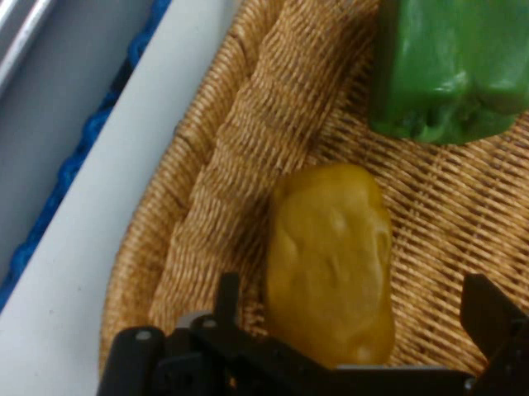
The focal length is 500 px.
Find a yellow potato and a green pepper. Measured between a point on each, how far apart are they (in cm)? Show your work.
Yellow potato: pixel (331, 264), depth ≈ 20.3 cm
Green pepper: pixel (446, 67), depth ≈ 20.3 cm
Gap in the image plane ≈ 9.2 cm
Depth gap = 20.3 - 20.3 = 0.0 cm
Total distance = √(gap in the image plane² + depth gap²) = √(9.2² + 0.0²) = 9.2 cm
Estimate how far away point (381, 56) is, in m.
0.221
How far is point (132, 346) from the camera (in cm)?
11.8
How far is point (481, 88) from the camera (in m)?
0.203
